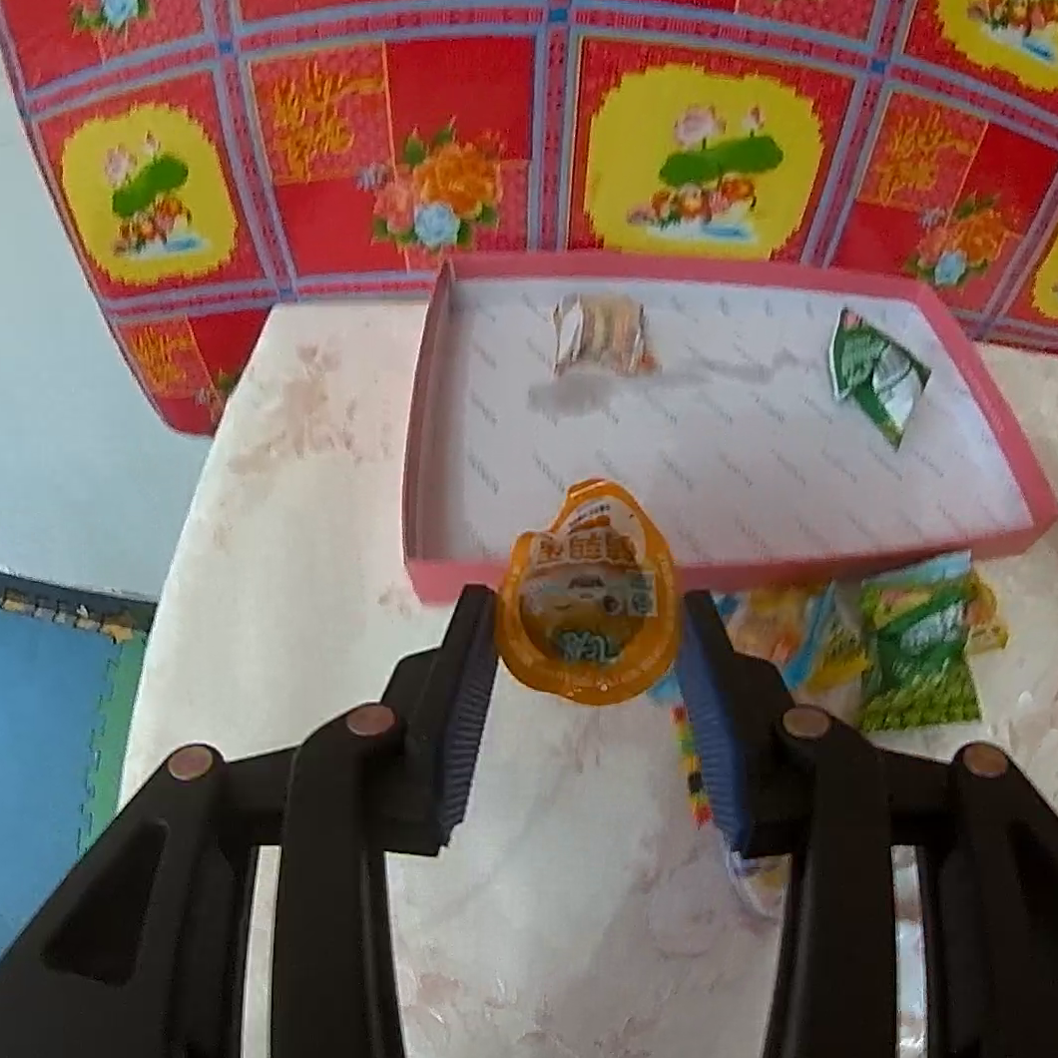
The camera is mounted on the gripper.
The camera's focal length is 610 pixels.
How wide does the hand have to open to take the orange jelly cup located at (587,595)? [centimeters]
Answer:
Something like 3.6 centimeters.
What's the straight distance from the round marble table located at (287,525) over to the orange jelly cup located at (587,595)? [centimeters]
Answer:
They're about 16.1 centimeters apart.
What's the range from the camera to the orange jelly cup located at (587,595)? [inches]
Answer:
I'd estimate 4.5 inches.
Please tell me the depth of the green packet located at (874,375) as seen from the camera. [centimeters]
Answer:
27.1 centimeters.
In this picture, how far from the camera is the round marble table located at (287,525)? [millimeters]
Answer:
Around 223 millimeters.
